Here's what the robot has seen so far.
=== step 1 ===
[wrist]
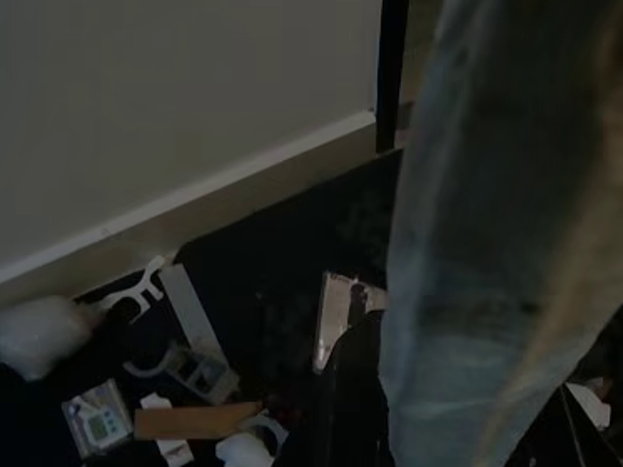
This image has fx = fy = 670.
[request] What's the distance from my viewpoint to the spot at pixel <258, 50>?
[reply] 543 mm, roughly.
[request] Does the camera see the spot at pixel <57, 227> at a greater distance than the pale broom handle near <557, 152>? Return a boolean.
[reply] true
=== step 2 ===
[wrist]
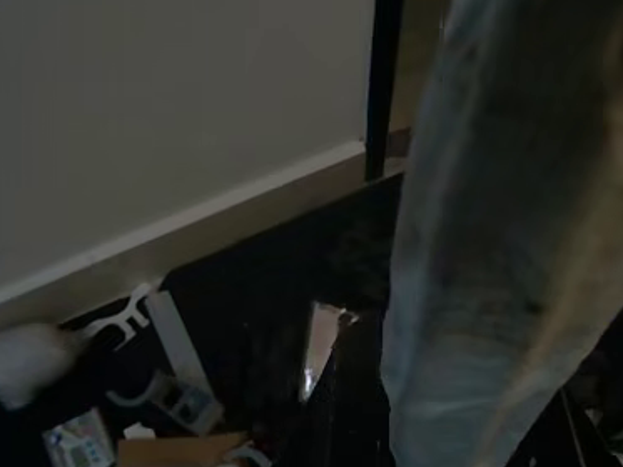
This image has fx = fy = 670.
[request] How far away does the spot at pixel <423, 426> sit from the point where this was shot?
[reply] It's 61 mm away.
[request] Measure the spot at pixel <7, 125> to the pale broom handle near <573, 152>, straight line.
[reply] Approximately 479 mm.
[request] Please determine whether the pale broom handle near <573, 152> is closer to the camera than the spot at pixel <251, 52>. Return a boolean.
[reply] true
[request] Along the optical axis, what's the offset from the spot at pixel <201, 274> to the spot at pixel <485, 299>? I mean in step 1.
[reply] Estimated -613 mm.
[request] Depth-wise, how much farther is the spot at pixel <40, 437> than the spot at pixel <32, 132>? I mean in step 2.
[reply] That's about 112 mm.
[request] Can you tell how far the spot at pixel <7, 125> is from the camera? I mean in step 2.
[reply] Estimated at 468 mm.
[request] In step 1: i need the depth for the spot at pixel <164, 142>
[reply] About 576 mm.
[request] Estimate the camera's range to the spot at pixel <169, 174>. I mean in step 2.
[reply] 588 mm or so.
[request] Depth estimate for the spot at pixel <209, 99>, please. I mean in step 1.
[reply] Roughly 561 mm.
